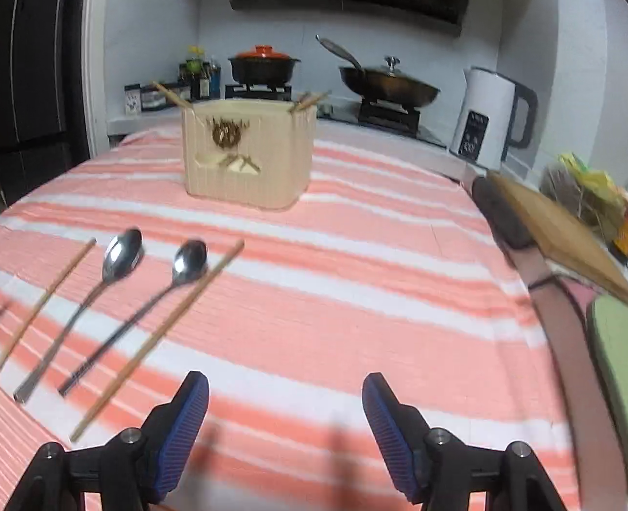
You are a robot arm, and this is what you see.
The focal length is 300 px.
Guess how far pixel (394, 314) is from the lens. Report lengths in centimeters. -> 24.6
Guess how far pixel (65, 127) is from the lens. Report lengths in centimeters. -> 68.4
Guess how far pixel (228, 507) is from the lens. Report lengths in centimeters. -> 10.7
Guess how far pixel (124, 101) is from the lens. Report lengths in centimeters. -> 76.8
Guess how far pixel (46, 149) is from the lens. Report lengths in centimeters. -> 72.9
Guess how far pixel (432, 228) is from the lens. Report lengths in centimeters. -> 38.9
